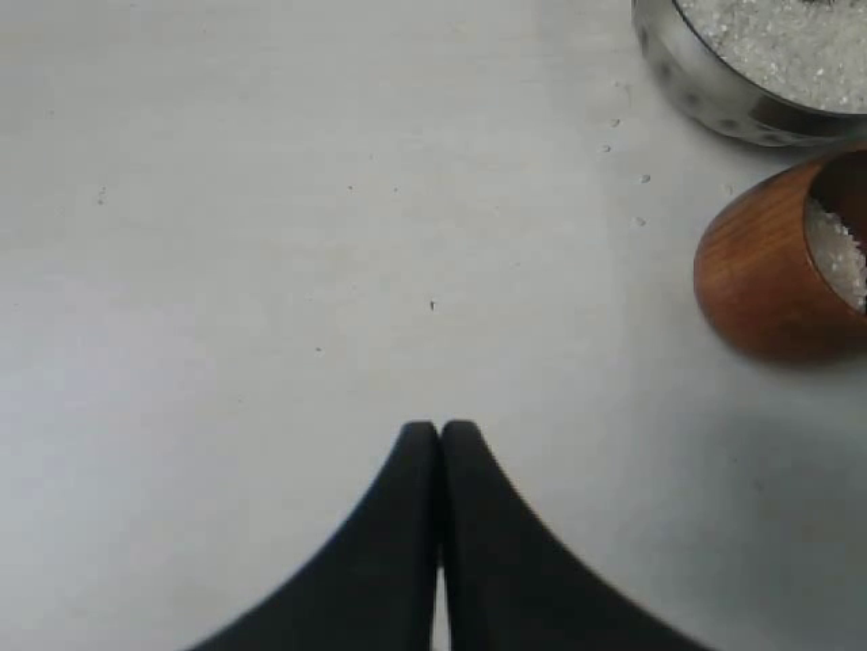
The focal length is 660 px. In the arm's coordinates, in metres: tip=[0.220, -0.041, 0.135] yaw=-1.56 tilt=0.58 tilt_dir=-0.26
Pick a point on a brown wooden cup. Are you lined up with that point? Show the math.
Brown wooden cup: at (763, 294)
Where the gripper would land: (372, 449)
Error right in the image ≈ 0.131 m
Error up in the image ≈ 0.055 m
Image right, in the arm's axes = (cos(yaw), sin(yaw)) = (cos(-1.56), sin(-1.56)) = (0.011, -1.000)
Image up, in the arm's axes = (-sin(yaw), cos(yaw)) = (1.000, 0.011)
Move = error right · image right + error up · image up = 0.131 · (0.011, -1.000) + 0.055 · (1.000, 0.011) = (0.056, -0.130) m
Target = tip + move = (0.220, -0.041) + (0.056, -0.130) = (0.276, -0.171) m
Length of the move = √(0.056² + (-0.130)²) = 0.142 m
Lined up (within 0.02 m)? 0.142 ≥ 0.02, so no
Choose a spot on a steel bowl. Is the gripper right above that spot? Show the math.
Steel bowl: at (699, 82)
Where the gripper would land: (372, 449)
Error right in the image ≈ 0.120 m
Error up in the image ≈ 0.140 m
Image right, in the arm's axes = (cos(yaw), sin(yaw)) = (cos(-1.56), sin(-1.56)) = (0.011, -1.000)
Image up, in the arm's axes = (-sin(yaw), cos(yaw)) = (1.000, 0.011)
Move = error right · image right + error up · image up = 0.120 · (0.011, -1.000) + 0.140 · (1.000, 0.011) = (0.141, -0.118) m
Target = tip + move = (0.220, -0.041) + (0.141, -0.118) = (0.361, -0.159) m
Length of the move = √(0.141² + (-0.118)²) = 0.184 m
Lined up (within 0.02 m)? 0.184 ≥ 0.02, so no
